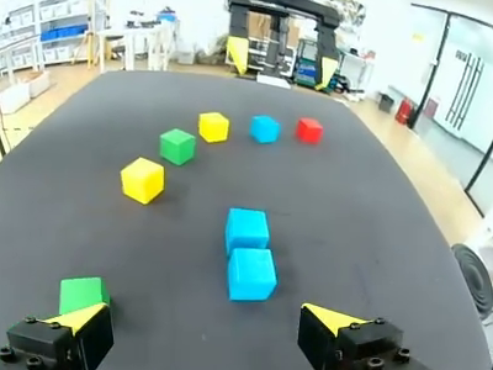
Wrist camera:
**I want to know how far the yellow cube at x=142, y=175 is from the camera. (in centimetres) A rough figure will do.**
24 centimetres

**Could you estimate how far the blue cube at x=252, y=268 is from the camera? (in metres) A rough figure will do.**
0.18 metres

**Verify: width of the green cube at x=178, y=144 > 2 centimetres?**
yes

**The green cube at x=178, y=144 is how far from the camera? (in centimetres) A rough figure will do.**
29 centimetres

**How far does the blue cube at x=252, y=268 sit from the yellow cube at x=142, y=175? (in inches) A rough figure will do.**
5 inches

